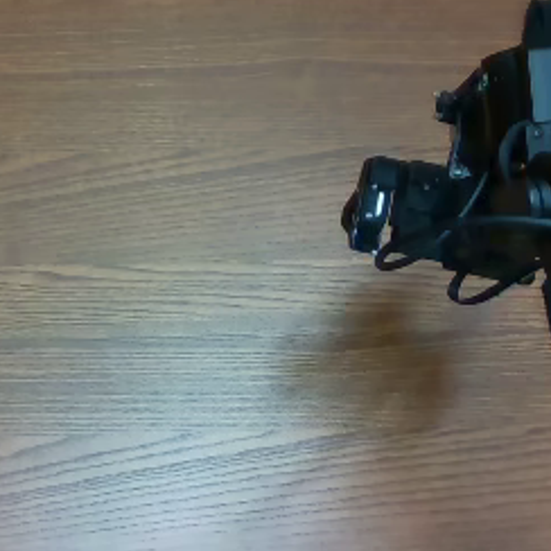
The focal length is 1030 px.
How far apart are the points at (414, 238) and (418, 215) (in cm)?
1.6
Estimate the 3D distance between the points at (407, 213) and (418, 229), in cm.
1.4
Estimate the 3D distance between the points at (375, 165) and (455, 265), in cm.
8.8
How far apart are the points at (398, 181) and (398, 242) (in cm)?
4.7
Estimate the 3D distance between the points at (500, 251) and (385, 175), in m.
0.106
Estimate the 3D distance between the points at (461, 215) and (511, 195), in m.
0.108
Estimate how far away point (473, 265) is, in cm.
71.9
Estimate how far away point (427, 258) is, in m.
0.710
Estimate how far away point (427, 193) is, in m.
0.711
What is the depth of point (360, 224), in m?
0.727
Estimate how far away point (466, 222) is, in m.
0.672
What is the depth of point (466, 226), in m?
0.672
